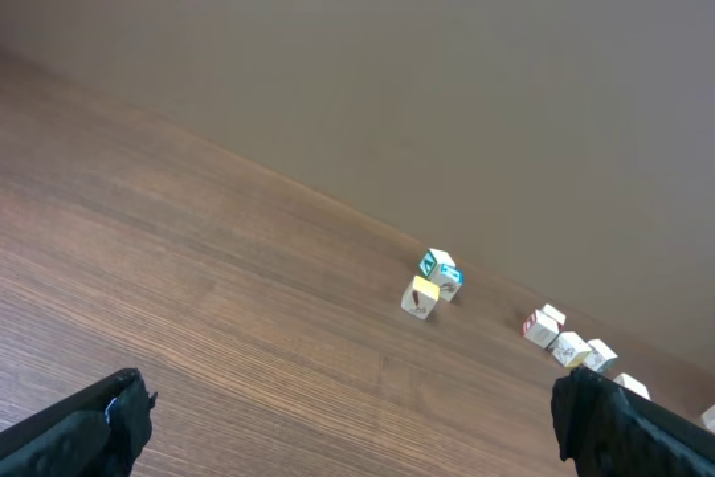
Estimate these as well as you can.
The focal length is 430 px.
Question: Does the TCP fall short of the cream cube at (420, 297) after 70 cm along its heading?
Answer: Nope.

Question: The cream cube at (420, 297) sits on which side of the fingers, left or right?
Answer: Confirmed: right.

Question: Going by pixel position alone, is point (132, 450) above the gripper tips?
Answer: Nope.

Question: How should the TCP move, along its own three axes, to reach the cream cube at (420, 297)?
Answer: Move 6.7 cm to the right, 18.7 cm down and 31.8 cm forward.

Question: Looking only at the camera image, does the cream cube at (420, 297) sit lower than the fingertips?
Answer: Nope.

